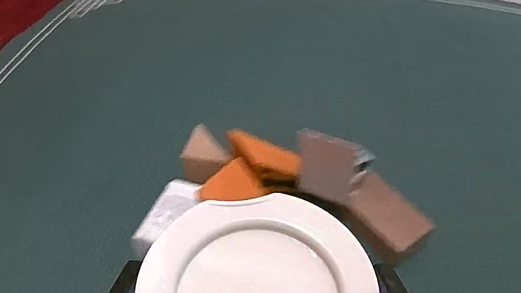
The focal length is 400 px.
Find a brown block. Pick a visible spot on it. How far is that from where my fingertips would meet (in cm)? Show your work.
Where the fingertips would meet: pixel (255, 267), depth ~ 13.1 cm
Brown block: pixel (203, 157), depth ~ 21.5 cm
Ahead = object depth - fingertip depth = 21.5 - 13.1 = 8.4 cm
Right of the fingertips ~ -2.8 cm
Down from the fingertips ~ -3.7 cm
Straight-line distance = sqrt(ahead**2 + right**2 + down**2) = sqrt(8.4**2 + (-2.8)**2 + (-3.7)**2) = 9.6 cm
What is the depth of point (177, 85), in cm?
32.3
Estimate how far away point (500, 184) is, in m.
0.227
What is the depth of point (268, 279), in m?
0.105
